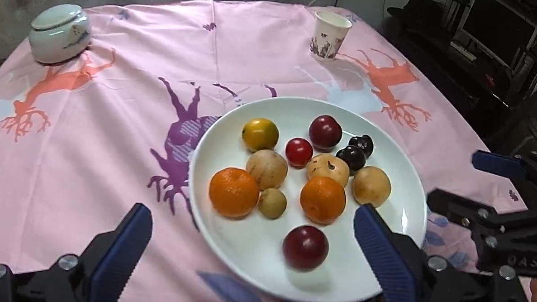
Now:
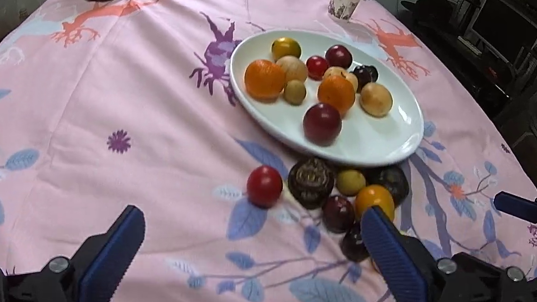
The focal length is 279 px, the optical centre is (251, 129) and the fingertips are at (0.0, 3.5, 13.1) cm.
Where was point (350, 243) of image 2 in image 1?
out of view
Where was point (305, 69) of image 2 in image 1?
[284, 162]
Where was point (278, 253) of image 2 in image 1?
out of view
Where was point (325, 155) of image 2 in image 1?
[308, 301]
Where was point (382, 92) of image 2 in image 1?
[379, 179]
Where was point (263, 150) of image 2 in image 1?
[238, 285]
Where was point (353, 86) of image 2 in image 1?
[343, 184]
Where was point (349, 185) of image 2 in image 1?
out of view
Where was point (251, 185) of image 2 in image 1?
out of view
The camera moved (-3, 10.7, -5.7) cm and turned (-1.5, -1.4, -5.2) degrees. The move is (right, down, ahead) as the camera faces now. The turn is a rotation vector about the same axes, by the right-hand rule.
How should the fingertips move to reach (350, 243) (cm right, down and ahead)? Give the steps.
Match in image 1: out of view, so can't triangulate
Estimated depth ≈ 19.6 cm
Right of the camera ≈ 7.7 cm
Down from the camera ≈ 8.9 cm
From the fingertips = (right, down, depth) - fingertips = (7.7, 8.9, 19.6) - (0.0, 3.5, 13.1) = (7.7, 5.4, 6.5) cm
Between the fingers? no
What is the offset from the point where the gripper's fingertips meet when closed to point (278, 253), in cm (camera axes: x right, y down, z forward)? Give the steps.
Match in image 1: out of view, so can't triangulate
Estimated depth ≈ 20.1 cm
Right of the camera ≈ 2.1 cm
Down from the camera ≈ 9.7 cm
From the fingertips = (right, down, depth) - fingertips = (2.1, 9.7, 20.1) - (0.0, 3.5, 13.1) = (2.1, 6.2, 7.0) cm
Between the fingers? no
